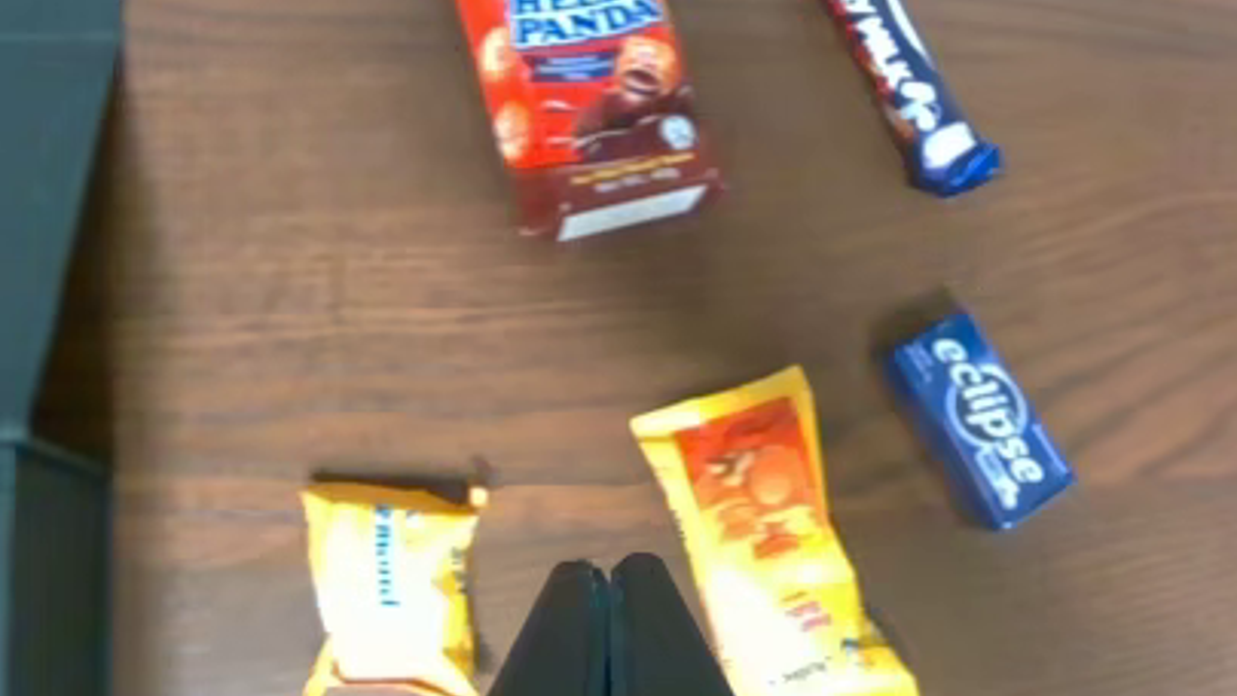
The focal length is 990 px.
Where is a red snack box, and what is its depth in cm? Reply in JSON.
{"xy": [563, 7], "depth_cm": 36.9}
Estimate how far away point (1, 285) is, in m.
0.29
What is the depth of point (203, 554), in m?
0.33
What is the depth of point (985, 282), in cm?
41.2
